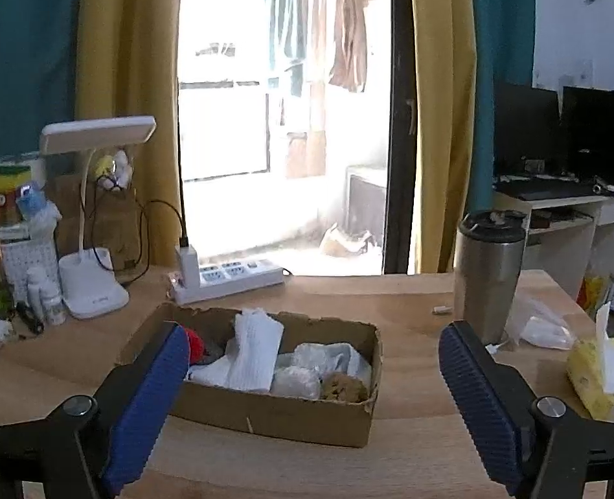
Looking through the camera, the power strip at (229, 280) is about 63.0 cm away.
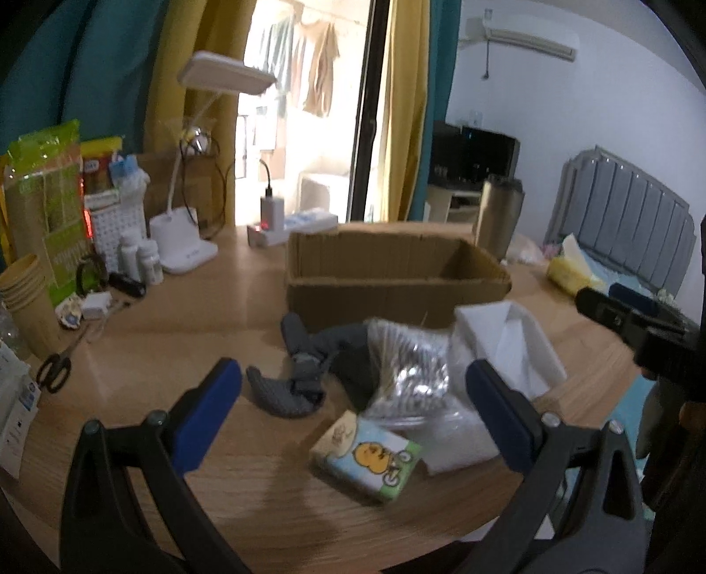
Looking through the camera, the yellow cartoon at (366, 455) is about 14.8 cm away.
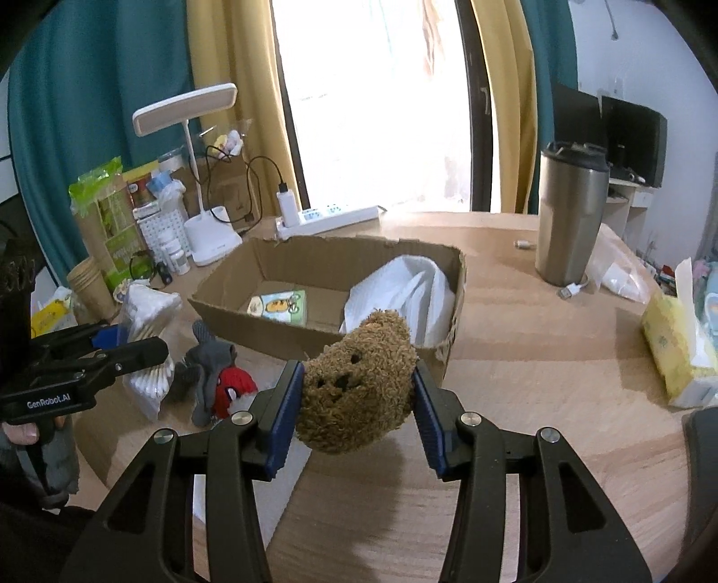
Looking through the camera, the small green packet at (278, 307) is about 27.7 cm away.
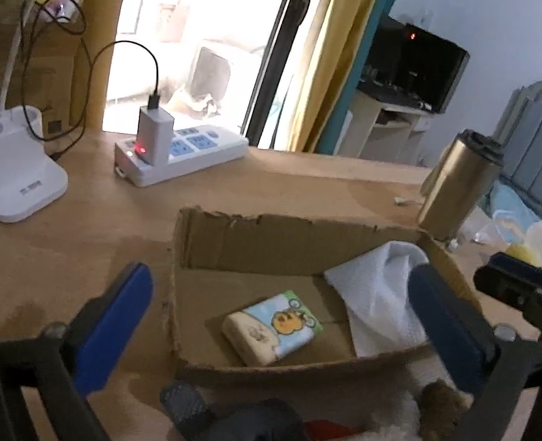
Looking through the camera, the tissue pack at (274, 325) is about 22.0 cm away.
